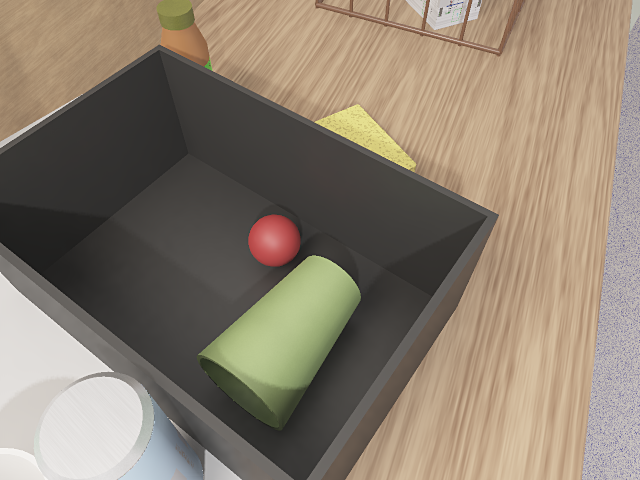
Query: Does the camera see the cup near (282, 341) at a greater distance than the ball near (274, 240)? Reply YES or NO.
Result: NO
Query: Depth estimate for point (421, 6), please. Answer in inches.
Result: 25.7 in
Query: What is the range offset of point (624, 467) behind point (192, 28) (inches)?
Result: 8.1 in
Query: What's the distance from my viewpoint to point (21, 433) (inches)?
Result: 14.2 in
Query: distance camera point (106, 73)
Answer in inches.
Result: 40.4 in
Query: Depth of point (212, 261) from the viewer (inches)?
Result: 17.3 in
